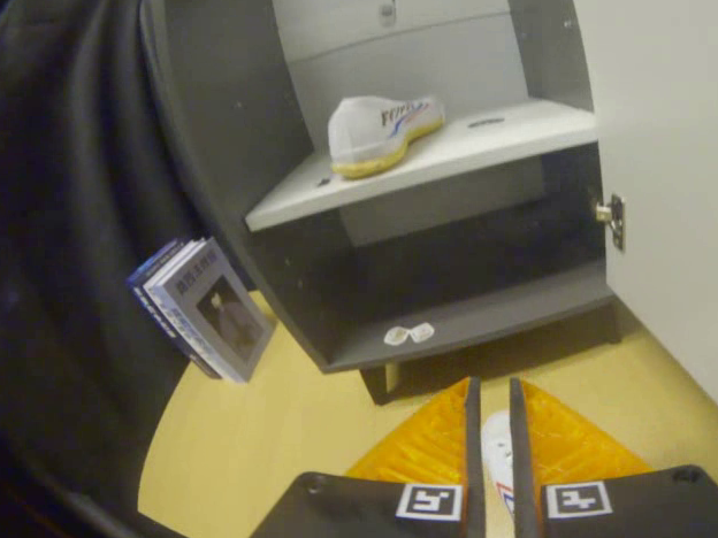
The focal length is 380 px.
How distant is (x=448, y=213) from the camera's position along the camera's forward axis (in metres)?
0.585

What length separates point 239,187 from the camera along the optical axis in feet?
1.123

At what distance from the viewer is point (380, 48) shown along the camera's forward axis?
1.510 feet

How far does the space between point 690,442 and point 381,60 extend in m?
0.685

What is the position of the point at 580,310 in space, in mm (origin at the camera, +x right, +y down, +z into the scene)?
(219, 54, 332)

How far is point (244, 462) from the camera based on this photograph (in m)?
0.468

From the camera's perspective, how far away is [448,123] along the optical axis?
41.8 cm

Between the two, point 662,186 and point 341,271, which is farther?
point 341,271

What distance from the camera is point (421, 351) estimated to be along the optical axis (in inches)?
14.71

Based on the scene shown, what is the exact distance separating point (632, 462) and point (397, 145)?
0.289 meters

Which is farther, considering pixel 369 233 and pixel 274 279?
pixel 369 233

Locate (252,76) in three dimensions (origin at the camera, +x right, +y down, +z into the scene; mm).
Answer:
(-148, -245, 383)

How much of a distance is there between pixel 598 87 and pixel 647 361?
368mm

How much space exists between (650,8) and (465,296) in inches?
14.68

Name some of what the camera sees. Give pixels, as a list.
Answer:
- cabinet (395, 93)
- white shoe (496, 456)

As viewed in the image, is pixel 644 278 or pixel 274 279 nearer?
pixel 644 278

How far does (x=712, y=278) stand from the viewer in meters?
0.163

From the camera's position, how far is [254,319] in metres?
0.673
